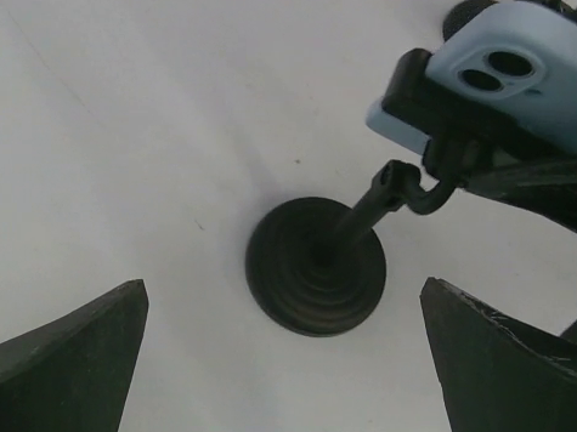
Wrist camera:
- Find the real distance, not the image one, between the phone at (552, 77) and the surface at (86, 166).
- 325mm
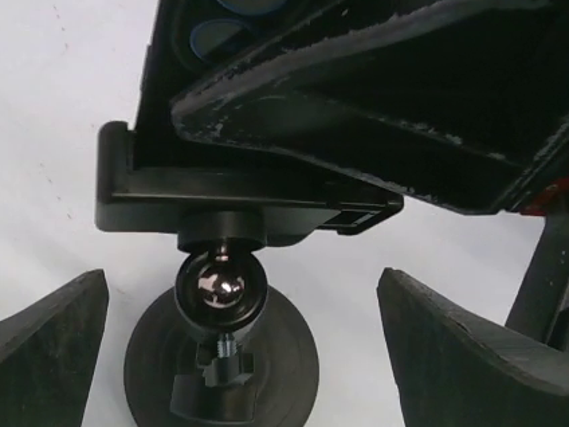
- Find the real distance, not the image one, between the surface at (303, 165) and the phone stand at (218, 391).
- 78mm
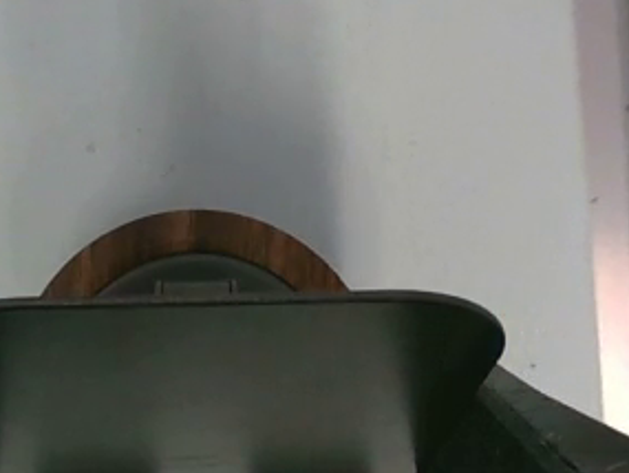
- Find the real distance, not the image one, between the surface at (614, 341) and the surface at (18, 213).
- 186mm
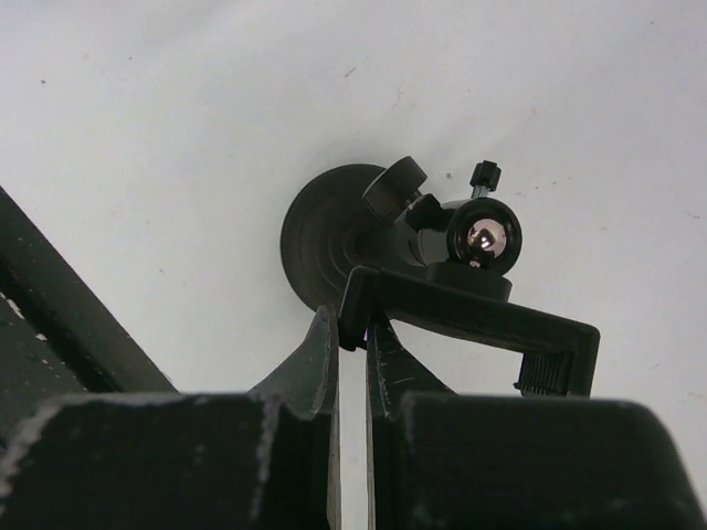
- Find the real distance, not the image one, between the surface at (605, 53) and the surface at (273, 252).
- 307mm
